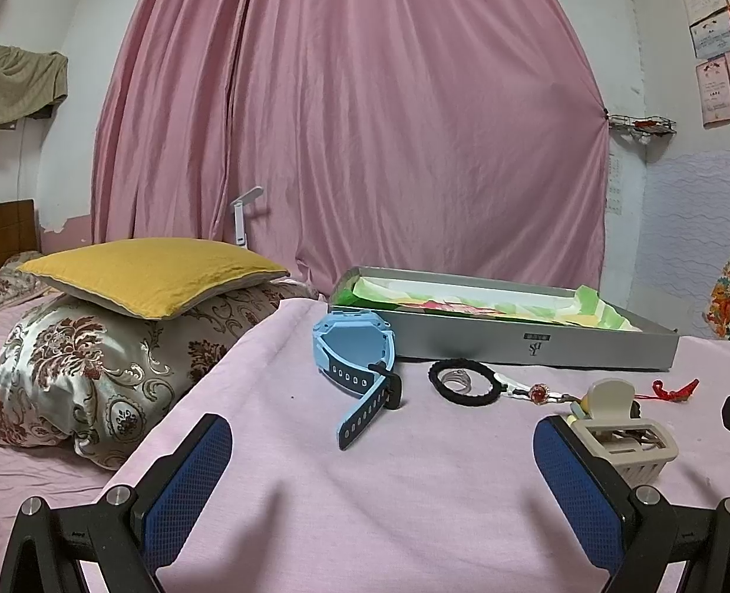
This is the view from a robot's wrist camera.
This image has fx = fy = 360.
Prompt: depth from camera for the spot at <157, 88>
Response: About 132.8 cm.

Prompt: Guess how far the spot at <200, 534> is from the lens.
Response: About 10.2 cm from the camera.

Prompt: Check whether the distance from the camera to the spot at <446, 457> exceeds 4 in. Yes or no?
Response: Yes.

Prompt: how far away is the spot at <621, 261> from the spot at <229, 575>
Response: It comes to 175.0 cm.

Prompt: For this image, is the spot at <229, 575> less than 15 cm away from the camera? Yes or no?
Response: Yes.

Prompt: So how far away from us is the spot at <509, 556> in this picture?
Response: Its depth is about 10.1 cm.

